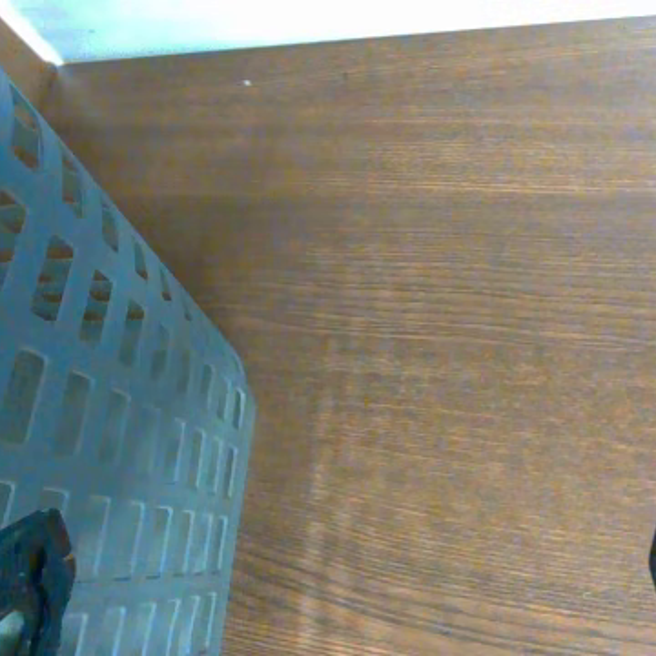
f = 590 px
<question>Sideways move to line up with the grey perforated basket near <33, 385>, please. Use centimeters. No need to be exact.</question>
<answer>About 9cm to the left.</answer>
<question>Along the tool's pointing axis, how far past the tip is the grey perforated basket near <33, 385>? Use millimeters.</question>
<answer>That'd be 70mm.</answer>
